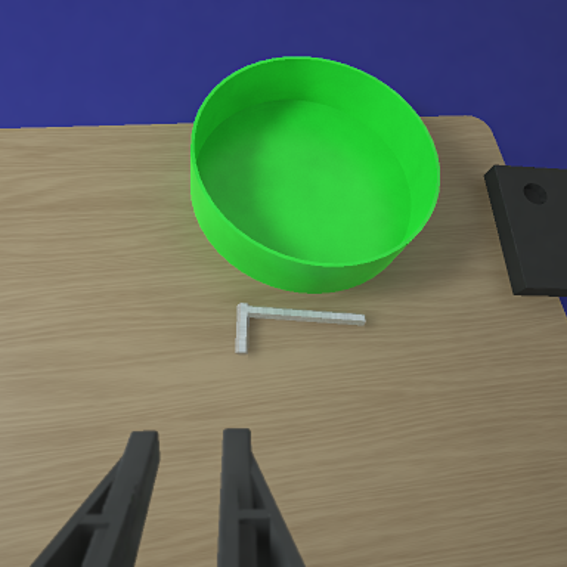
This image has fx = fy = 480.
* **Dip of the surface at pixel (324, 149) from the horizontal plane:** 0 deg
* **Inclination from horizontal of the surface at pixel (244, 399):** 0 deg
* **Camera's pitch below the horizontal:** 65 deg
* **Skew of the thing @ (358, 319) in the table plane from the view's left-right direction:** 0 deg
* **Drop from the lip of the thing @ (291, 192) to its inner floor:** 0.034 m
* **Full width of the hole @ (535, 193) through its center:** 0.016 m
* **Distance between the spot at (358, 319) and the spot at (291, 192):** 0.088 m
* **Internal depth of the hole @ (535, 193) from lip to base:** 0.006 m
